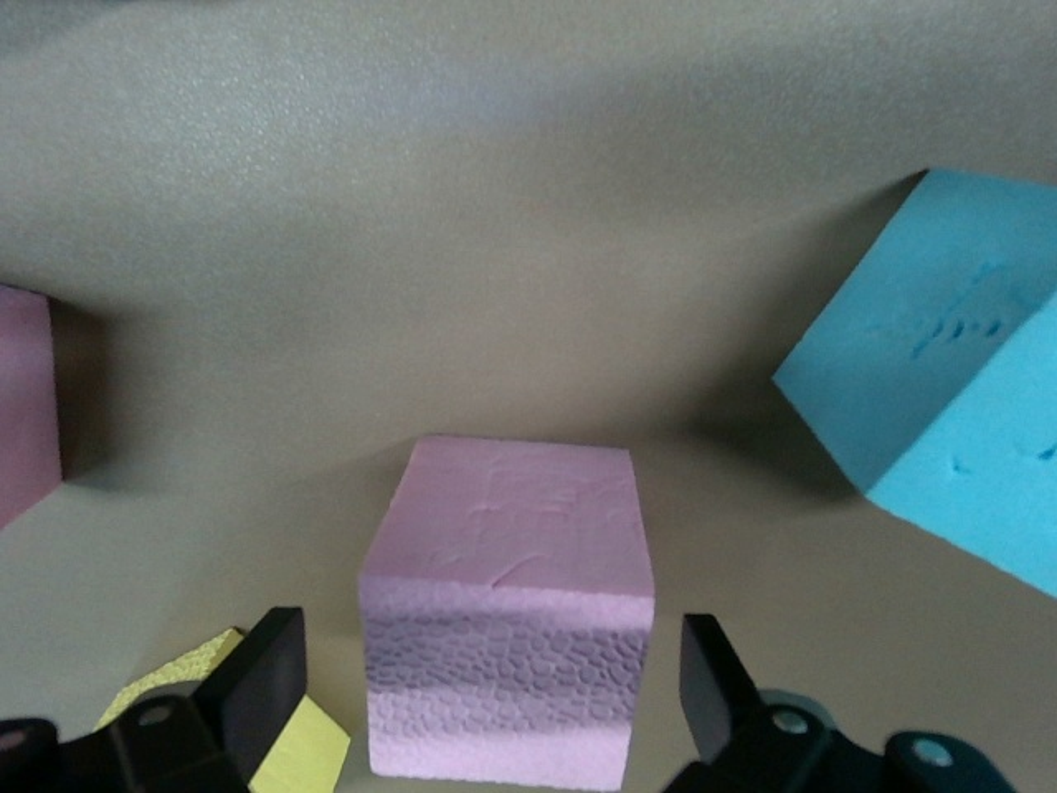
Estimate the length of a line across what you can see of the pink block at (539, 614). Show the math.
Real size: about 5.9 cm
Edge pixels: (359, 602), (651, 622)
Size in pixels = sqrt((651 - 359)^2 + (622 - 602)^2) = 293 px
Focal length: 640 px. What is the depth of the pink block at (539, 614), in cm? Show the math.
Depth = focal length * real size / size in pixels = 640 * 5.9 / 293 = 12.9 cm
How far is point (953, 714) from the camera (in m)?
0.22
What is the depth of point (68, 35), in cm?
14.5
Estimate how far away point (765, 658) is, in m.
0.21
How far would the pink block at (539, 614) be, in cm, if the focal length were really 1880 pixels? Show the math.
Depth = focal length * real size / size in pixels = 1880 * 5.9 / 293 = 37.9 cm
